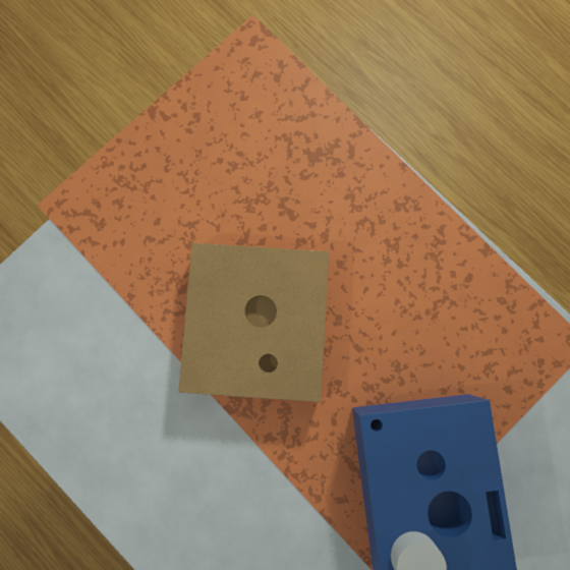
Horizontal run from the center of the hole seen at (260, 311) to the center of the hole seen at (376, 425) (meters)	0.19
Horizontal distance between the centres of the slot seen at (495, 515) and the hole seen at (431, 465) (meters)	0.09
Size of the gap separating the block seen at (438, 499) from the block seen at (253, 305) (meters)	0.04
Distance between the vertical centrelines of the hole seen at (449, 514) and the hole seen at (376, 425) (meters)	0.13
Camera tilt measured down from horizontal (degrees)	83
